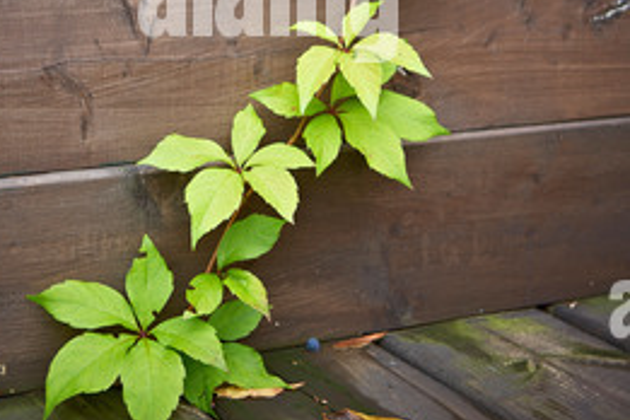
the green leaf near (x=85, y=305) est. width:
2.6 centimeters
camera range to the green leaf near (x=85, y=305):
88.3 centimeters
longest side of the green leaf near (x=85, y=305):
5.8 centimeters
